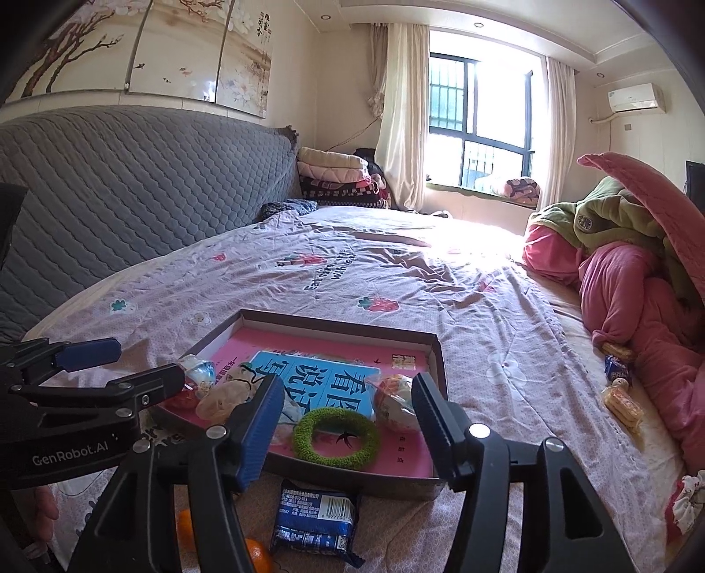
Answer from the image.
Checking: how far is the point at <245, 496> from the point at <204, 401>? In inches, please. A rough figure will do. 4 inches
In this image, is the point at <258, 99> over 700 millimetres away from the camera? yes
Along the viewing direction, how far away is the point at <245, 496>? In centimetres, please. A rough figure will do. 17 centimetres
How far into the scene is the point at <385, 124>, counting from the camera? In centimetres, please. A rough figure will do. 219 centimetres
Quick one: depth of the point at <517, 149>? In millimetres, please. 2554 millimetres
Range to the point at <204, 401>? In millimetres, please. 218 millimetres
